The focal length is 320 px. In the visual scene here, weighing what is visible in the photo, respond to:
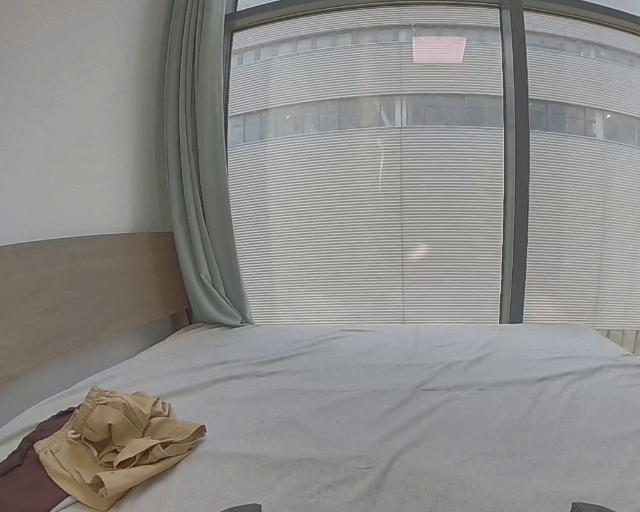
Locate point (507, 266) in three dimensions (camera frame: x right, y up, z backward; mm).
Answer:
(838, -13, -1325)

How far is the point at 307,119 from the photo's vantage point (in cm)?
166.5

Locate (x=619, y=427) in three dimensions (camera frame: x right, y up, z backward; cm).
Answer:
(58.7, -31.4, -39.9)

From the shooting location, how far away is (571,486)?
0.971 feet

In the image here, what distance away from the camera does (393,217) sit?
1.549 metres

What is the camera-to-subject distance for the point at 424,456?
45.9 centimetres

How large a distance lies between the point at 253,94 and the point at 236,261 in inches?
34.58

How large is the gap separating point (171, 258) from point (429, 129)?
136.9 centimetres

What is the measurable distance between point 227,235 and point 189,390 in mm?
869

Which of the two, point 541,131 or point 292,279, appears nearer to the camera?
point 541,131

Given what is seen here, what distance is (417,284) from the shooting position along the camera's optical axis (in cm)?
151.3

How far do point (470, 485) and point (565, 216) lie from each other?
1340mm

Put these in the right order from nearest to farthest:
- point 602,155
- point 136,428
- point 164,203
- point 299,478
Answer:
point 299,478 → point 136,428 → point 602,155 → point 164,203

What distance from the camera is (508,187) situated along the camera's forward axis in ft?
4.370

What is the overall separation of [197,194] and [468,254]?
4.270ft

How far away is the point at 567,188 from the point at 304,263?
130.3 centimetres

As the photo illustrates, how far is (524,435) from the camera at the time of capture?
0.455 metres

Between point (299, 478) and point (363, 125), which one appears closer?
point (299, 478)

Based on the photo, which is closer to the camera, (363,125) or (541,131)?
(541,131)

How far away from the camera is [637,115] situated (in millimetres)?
1076

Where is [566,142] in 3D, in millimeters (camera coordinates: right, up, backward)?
(1050, 587, -1207)

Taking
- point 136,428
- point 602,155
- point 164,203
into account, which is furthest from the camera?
point 164,203

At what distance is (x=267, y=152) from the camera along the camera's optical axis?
5.661 feet
